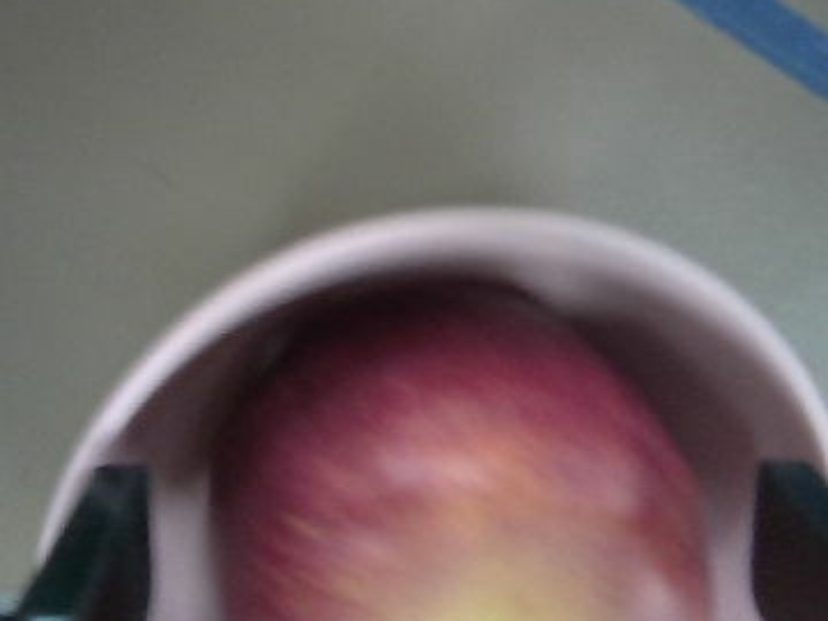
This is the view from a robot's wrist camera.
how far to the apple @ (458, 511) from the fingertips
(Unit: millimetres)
18 millimetres.
